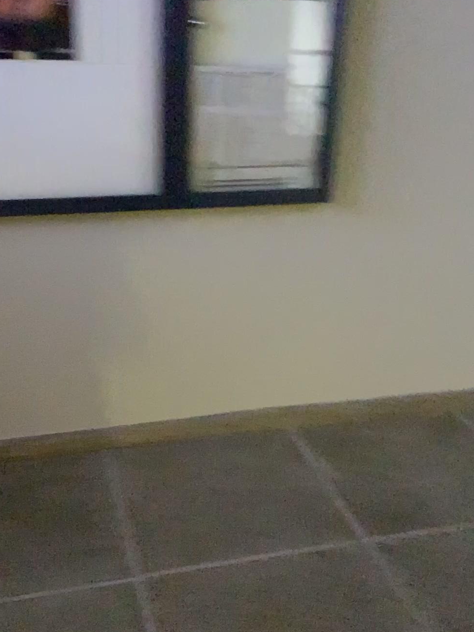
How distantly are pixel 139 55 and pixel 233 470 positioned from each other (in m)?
1.38

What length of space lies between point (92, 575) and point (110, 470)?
50 centimetres

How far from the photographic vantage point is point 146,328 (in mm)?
2633

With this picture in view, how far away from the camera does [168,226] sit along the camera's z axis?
2516mm

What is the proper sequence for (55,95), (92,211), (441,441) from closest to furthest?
(55,95)
(92,211)
(441,441)

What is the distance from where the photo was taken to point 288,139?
250cm

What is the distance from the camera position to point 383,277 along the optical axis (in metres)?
2.84

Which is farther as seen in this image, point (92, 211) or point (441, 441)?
point (441, 441)

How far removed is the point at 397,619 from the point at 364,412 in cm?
104

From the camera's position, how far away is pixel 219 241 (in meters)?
2.59

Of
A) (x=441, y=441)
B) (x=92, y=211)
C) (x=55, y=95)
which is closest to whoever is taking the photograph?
(x=55, y=95)

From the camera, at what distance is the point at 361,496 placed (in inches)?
99.3

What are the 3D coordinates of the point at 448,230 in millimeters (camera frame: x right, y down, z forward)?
(775, -315, 2849)

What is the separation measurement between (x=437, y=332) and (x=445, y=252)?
328 millimetres

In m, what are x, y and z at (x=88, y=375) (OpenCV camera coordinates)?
(-0.51, 0.21, 2.63)

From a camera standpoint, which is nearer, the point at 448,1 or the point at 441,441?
the point at 448,1

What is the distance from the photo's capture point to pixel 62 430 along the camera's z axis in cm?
268

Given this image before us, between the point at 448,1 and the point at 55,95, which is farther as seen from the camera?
the point at 448,1

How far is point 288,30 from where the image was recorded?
2369 millimetres

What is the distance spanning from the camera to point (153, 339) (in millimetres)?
2659

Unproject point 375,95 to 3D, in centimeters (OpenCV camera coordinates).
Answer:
(46, -73, 256)

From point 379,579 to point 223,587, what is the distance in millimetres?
432

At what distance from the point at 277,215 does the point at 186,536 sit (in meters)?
1.08
